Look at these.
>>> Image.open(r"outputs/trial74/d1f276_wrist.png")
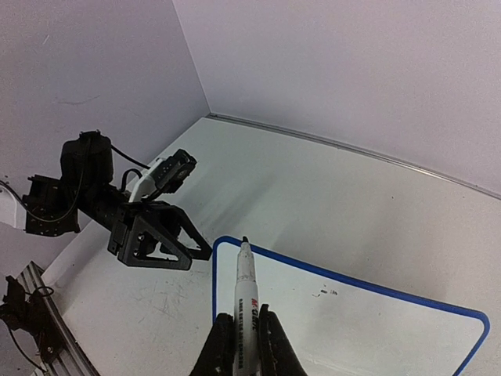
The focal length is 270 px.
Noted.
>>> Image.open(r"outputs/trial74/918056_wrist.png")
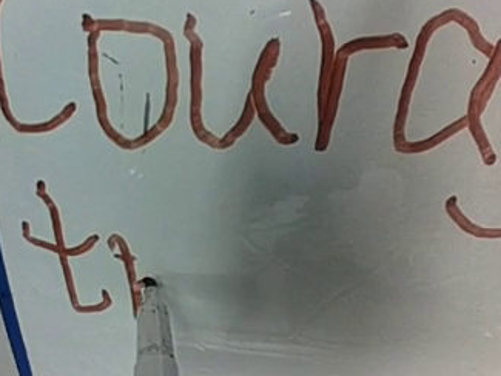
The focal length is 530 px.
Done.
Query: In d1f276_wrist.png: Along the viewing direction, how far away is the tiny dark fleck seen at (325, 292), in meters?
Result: 0.230 metres.
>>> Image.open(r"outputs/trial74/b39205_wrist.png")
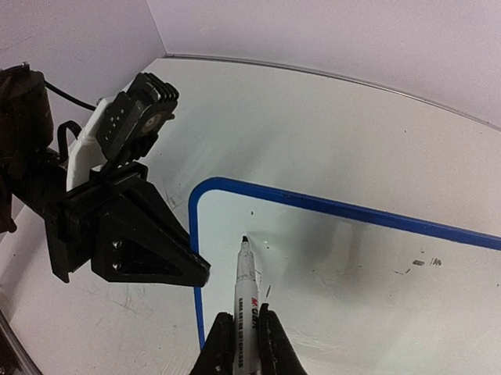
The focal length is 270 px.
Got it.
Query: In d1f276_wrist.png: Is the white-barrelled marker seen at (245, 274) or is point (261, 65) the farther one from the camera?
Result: Point (261, 65).
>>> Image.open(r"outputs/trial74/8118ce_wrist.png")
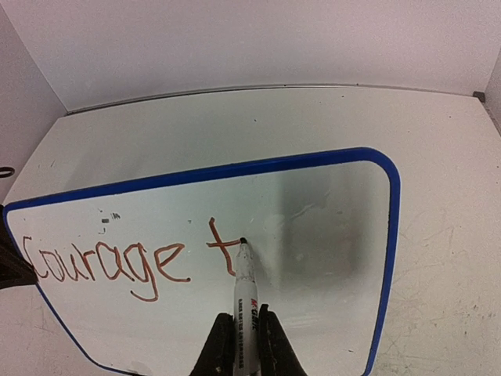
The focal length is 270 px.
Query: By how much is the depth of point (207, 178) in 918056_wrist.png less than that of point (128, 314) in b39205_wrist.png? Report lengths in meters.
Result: 0.174 metres.
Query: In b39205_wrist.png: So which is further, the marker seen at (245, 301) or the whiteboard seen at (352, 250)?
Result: The whiteboard.
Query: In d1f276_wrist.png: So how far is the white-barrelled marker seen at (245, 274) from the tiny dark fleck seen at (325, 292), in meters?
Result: 0.153 metres.
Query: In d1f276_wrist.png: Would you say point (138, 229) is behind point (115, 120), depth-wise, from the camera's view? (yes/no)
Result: No.
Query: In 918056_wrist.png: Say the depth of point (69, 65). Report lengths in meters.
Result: 0.113 metres.
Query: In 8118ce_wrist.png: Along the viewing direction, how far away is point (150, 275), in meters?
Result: 0.162 metres.
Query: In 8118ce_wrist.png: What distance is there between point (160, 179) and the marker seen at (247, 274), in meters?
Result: 0.065 metres.
